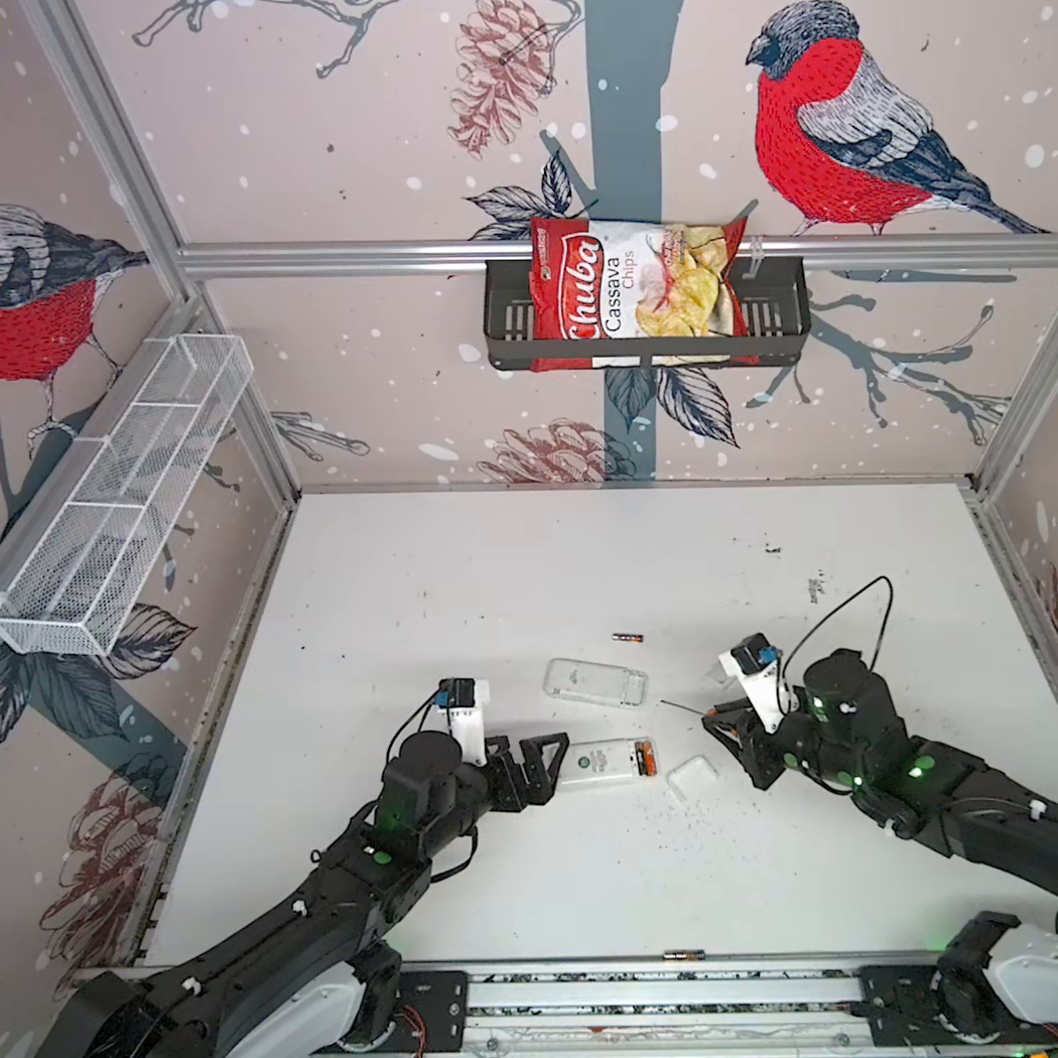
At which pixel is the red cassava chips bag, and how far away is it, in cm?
(590, 280), 88.3 cm
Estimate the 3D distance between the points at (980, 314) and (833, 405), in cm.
23.7
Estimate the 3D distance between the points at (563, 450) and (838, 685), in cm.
71.2
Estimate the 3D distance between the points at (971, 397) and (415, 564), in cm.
91.4
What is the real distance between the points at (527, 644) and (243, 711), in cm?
38.7
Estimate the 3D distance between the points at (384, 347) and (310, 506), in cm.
31.8
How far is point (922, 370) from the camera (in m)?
1.120
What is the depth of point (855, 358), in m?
1.107
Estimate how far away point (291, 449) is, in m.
1.220
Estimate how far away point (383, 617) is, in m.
1.075
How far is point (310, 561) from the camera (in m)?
1.148
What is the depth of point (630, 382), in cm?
113.7
